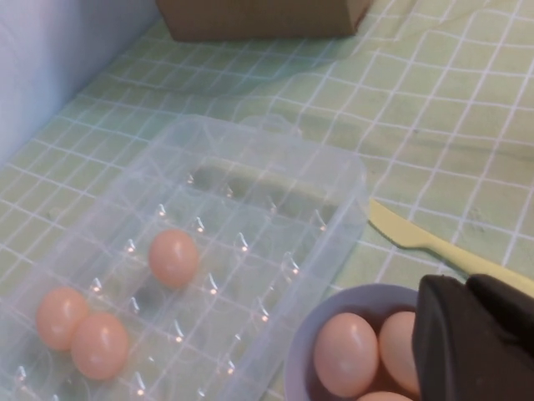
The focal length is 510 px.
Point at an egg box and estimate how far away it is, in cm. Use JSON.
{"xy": [275, 159], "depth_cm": 49.5}
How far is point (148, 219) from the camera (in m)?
0.51
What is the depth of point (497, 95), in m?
0.48
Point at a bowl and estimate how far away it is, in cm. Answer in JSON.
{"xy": [359, 294], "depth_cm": 34.5}
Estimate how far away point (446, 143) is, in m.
0.46
